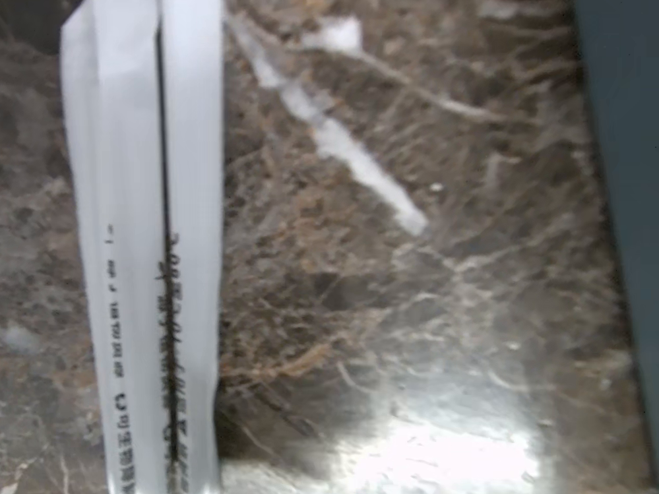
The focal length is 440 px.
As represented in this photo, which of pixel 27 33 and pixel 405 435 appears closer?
pixel 27 33

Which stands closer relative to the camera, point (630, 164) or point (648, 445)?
point (630, 164)

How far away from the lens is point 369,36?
0.10 metres

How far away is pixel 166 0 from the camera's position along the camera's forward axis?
0.09 m

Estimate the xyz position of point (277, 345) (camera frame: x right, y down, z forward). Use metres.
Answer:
(-0.013, 0.022, 0.103)

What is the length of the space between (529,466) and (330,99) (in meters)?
0.09

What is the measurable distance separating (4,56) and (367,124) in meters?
0.08

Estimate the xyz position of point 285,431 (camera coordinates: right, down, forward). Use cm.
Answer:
(-1.1, 4.2, 10.6)

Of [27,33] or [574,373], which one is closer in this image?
[27,33]

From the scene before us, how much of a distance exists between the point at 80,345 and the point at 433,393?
0.281 ft

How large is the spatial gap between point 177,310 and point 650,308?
0.10 meters

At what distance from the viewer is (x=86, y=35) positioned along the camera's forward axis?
89 millimetres

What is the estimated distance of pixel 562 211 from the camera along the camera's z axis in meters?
0.11

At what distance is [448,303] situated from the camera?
10.7cm

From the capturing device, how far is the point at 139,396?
0.328 ft

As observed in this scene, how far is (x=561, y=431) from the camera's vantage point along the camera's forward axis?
0.12 metres

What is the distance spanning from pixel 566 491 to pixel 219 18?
129mm

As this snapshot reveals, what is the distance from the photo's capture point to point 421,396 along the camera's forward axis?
0.11 m

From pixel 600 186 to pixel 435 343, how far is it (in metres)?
0.04

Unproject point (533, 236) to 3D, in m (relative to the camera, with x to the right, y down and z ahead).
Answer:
(0.041, -0.001, 0.108)

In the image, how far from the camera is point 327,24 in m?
0.10
